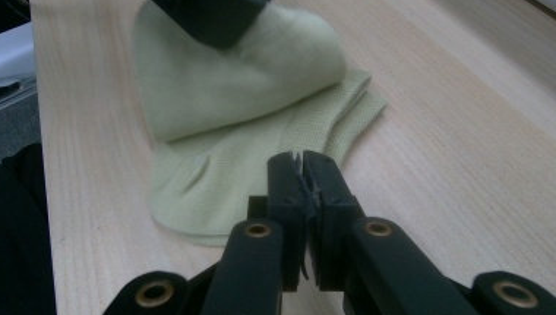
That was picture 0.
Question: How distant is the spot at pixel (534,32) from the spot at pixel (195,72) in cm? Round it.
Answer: Roughly 15 centimeters in a straight line.

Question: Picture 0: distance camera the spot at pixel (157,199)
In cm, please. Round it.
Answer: Around 13 centimeters.

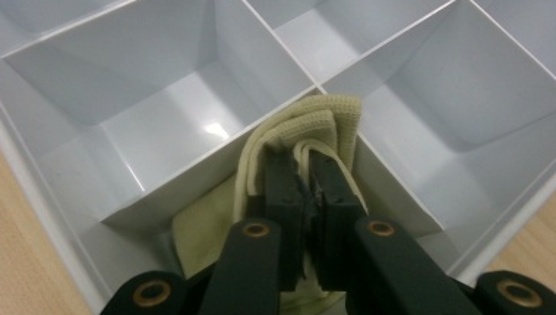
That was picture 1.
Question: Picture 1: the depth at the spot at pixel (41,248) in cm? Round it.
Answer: Depth: 13 centimeters.

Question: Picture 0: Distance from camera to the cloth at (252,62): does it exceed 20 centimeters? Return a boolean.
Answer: false

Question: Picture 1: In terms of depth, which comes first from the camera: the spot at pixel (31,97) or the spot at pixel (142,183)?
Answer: The spot at pixel (31,97), it seems.

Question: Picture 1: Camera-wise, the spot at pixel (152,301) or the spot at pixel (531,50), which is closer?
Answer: The closer one is the spot at pixel (152,301).

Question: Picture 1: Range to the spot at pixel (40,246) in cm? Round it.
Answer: I'd say 13 centimeters.

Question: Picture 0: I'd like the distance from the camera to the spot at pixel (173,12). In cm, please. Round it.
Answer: About 9 centimeters.

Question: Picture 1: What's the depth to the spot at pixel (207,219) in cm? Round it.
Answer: 11 centimeters from the camera.

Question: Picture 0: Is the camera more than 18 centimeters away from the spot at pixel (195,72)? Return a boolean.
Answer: false

